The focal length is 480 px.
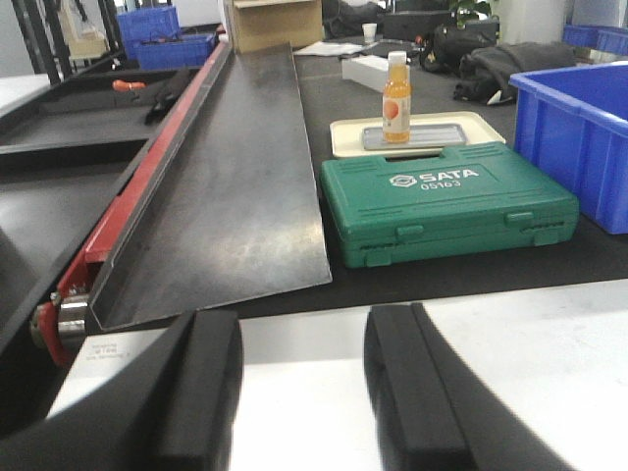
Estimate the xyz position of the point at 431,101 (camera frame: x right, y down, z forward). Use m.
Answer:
(0.374, -0.331, 1.425)

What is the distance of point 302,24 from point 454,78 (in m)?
1.08

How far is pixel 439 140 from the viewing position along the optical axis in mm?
1100

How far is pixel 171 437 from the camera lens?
3.15 inches

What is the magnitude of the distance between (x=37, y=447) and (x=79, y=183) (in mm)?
1432

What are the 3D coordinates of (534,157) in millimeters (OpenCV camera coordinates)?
(421, -104, 893)

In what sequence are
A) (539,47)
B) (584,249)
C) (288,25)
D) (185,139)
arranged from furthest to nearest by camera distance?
(288,25) > (539,47) > (185,139) > (584,249)

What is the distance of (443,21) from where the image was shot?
2.27m

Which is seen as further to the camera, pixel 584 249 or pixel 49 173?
pixel 49 173

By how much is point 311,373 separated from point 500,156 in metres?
0.49

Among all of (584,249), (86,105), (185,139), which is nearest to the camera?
(584,249)

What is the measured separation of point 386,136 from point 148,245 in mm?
612

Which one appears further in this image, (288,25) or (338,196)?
(288,25)

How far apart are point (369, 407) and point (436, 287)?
0.22m

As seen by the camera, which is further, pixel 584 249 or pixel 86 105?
pixel 86 105

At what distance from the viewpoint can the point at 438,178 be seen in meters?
0.78

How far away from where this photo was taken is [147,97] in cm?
200.3

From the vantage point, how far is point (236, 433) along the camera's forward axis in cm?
52.0

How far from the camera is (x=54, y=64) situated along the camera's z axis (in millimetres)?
2424

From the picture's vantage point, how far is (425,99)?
4.764 feet

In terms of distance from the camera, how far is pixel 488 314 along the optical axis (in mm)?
649

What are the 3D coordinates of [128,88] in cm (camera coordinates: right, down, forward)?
(-86.9, -62.2, 241.3)

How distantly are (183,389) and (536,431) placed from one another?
0.51 m
